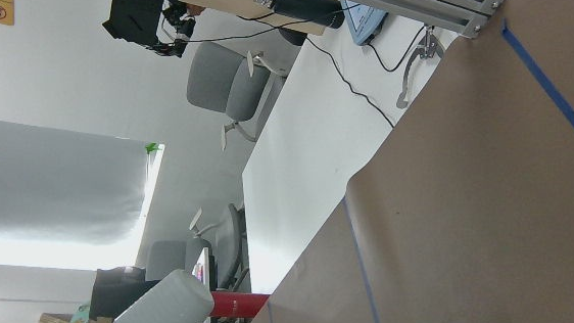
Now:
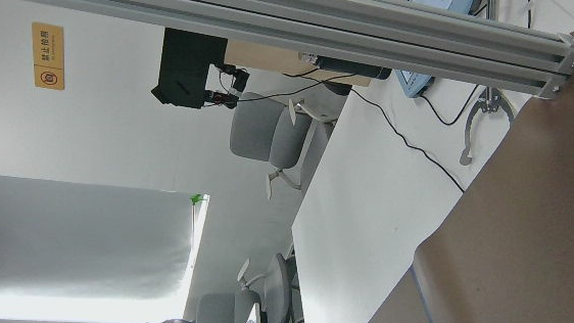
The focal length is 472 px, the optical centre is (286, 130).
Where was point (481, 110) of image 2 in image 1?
[419, 57]
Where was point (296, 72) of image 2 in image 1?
[251, 15]
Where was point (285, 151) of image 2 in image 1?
[242, 103]
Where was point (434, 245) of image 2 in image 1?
[364, 177]
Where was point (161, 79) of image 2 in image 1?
[113, 12]
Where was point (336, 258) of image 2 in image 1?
[281, 200]
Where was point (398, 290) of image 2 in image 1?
[331, 220]
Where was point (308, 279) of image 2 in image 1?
[255, 223]
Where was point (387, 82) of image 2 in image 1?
[339, 32]
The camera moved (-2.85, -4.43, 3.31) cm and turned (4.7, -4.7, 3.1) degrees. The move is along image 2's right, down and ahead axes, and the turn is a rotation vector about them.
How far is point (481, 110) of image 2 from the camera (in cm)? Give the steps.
Same point in image 1: (419, 57)
Lens distortion: small
With the camera's turn undone = (419, 57) rotated by (-4.7, 4.7, -3.1) degrees = (457, 87)
Parallax in x = 457 - 481 = -24 px
Pixels from centre = 457 - 286 = 171 px
Depth = (focal length × move right - pixels from centre × move ahead) / parallax = (472 × (-2.85) - 171 × 3.31) / (-24) = (-1345.2 - 566.01) / (-24) = -1911.21 / (-24) = 79.6 cm
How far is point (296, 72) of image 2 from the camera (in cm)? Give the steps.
Same point in image 1: (251, 15)
Lens distortion: small
With the camera's turn undone = (251, 15) rotated by (-4.7, 4.7, -3.1) degrees = (285, 57)
Parallax in y = 57 - 72 = -15 px
Pixels from centre = 57 - 130 = -73 px
Depth = (focal length × move down - pixels from centre × move ahead) / parallax = (472 × (-4.43) - (-73) × 3.31) / (-15) = (-2090.96 - (-241.63)) / (-15) = -1849.33 / (-15) = 123.3 cm
